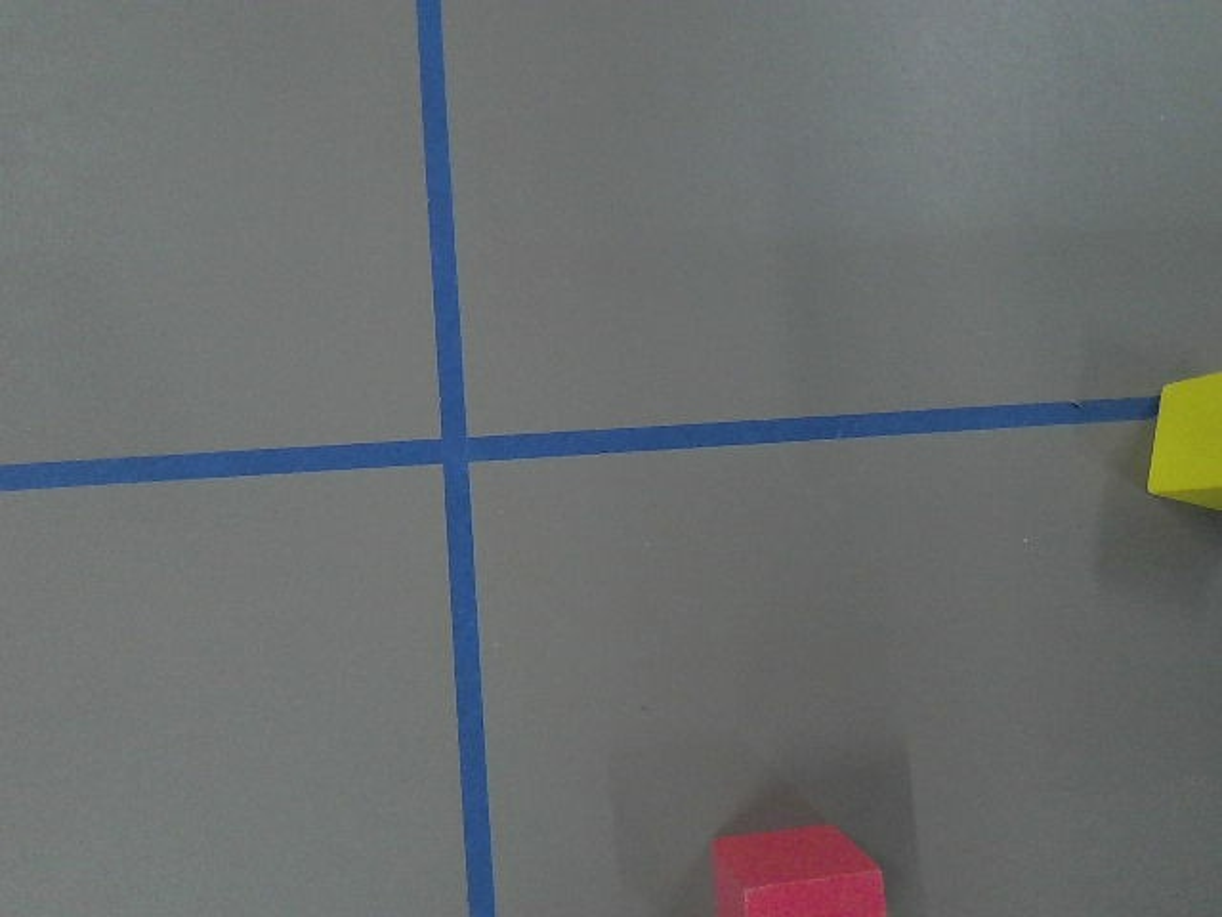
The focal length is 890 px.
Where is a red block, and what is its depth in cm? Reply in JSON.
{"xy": [800, 877], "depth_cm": 30.8}
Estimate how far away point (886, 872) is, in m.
0.361
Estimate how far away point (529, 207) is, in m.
0.364
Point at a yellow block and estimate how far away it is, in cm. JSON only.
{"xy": [1188, 440], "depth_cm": 36.5}
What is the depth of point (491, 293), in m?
0.360
